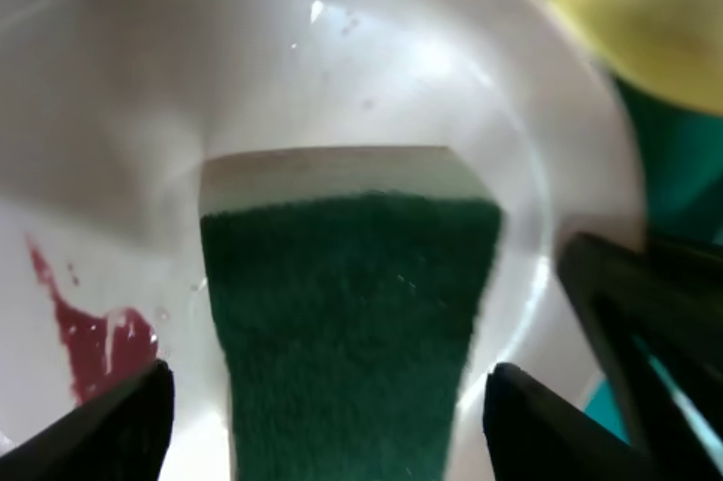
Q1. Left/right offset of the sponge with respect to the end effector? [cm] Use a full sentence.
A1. The lateral move that lines the hand up with the sponge is 0.5cm right.

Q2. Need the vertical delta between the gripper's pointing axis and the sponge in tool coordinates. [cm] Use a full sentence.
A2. The up/down offset of the sponge from the tool axis, in the gripper's frame, is 1.8cm up.

